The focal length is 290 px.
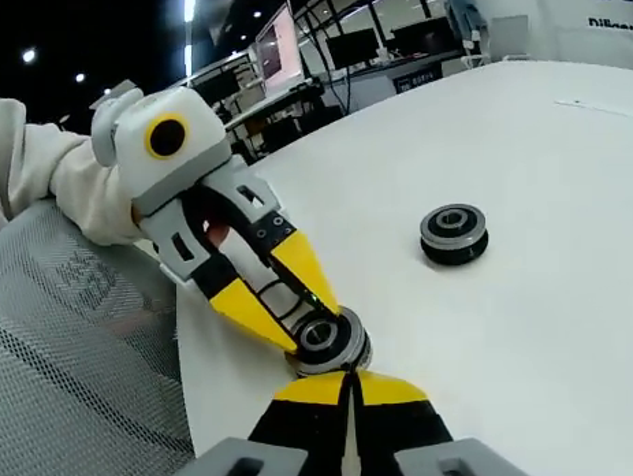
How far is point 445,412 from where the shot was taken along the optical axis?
9.4 cm

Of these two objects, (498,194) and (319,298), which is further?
(498,194)

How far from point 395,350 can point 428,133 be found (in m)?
0.32

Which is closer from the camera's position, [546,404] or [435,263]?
[546,404]

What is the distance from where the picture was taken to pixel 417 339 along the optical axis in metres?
0.13

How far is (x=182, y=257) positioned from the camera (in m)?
0.16

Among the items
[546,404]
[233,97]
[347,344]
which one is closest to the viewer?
[546,404]

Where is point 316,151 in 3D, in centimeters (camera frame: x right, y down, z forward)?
(-0.1, -15.1, 48.7)

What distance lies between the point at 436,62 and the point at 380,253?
2.36 meters

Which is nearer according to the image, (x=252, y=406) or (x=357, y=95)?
(x=252, y=406)

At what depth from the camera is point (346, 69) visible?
2.34 metres

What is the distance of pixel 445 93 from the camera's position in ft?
1.73

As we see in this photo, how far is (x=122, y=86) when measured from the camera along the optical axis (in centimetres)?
359.8

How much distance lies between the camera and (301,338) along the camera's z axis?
136 millimetres

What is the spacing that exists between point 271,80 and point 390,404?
96.5cm

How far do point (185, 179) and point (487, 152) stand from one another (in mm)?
276

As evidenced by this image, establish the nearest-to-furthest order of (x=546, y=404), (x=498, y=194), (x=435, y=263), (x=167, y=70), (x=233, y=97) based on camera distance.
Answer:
1. (x=546, y=404)
2. (x=435, y=263)
3. (x=498, y=194)
4. (x=233, y=97)
5. (x=167, y=70)

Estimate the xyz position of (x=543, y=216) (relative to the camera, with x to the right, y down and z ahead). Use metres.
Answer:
(0.151, -0.014, 0.150)

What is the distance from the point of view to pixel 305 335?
0.14 m

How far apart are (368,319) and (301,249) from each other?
0.05 metres

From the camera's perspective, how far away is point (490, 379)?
9.5 centimetres

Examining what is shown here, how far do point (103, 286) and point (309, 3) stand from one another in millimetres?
5589

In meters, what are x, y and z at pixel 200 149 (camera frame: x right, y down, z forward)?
(-0.075, -0.055, 0.168)
